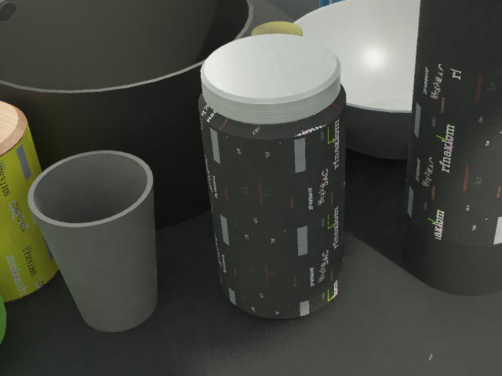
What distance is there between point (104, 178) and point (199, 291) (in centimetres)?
9.3

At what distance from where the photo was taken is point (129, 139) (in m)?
0.468

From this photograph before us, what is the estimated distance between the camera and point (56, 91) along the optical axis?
44.8cm

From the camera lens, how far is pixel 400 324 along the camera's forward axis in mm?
438

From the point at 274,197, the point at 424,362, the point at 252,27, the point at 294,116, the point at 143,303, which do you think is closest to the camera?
the point at 294,116

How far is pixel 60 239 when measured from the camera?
39.4cm

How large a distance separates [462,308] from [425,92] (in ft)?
0.447

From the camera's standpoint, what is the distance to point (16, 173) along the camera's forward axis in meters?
0.428

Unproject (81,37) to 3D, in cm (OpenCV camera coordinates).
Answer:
(-14.1, -12.5, 62.3)

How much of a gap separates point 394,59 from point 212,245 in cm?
25.0

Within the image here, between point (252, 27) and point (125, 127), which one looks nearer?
point (125, 127)

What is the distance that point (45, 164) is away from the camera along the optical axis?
48.9cm

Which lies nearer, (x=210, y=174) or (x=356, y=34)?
(x=210, y=174)

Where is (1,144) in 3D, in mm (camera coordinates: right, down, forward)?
(-138, -24, 416)

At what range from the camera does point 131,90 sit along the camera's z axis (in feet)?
1.469

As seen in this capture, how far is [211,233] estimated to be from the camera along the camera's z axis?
0.512 meters

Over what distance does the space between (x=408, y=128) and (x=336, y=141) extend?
0.126 meters
